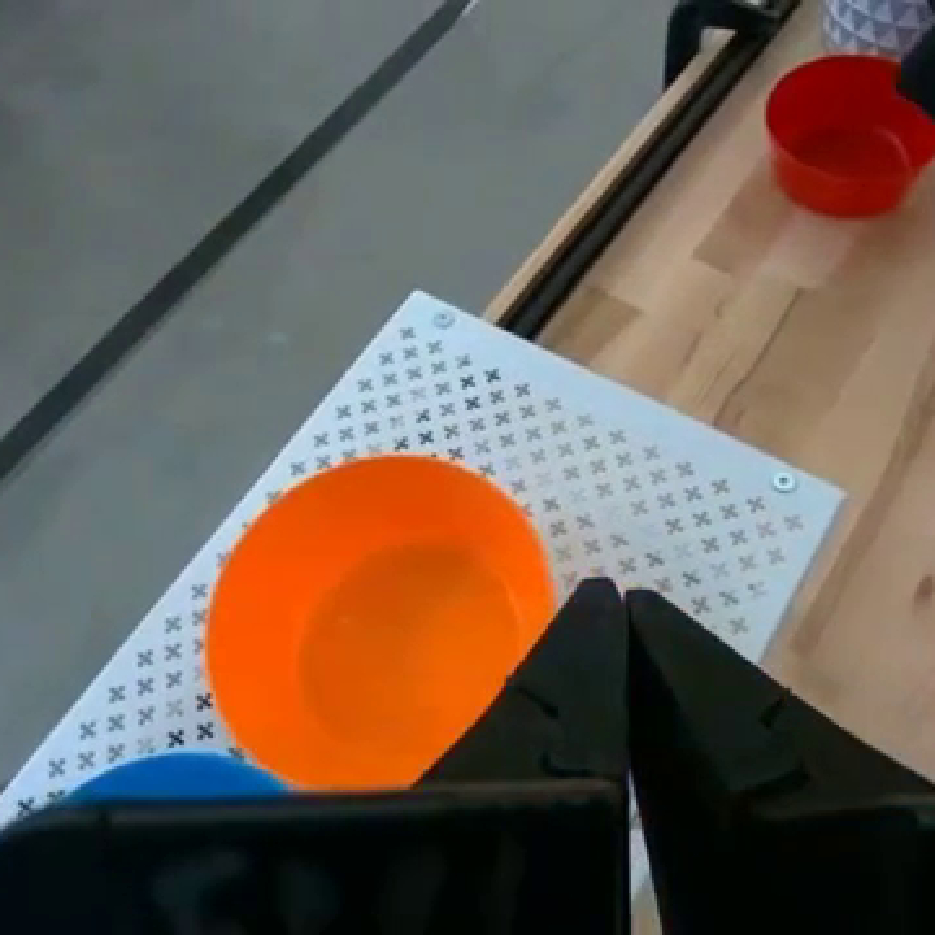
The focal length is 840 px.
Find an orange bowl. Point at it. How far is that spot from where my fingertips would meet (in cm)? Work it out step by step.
Where the fingertips would meet: pixel (633, 622), depth ≈ 11.0 cm
Orange bowl: pixel (375, 619), depth ≈ 32.6 cm
Ahead = object depth − fingertip depth = 32.6 − 11.0 = 21.6 cm
Right of the fingertips ≈ -8.0 cm
Down from the fingertips ≈ 3.7 cm
Distance = √(ahead² + right² + down²) = √(21.6² + (-8.0)² + 3.7²) = 23.3 cm
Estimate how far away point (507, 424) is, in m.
0.36
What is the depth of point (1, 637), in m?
1.39
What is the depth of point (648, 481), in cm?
34.5
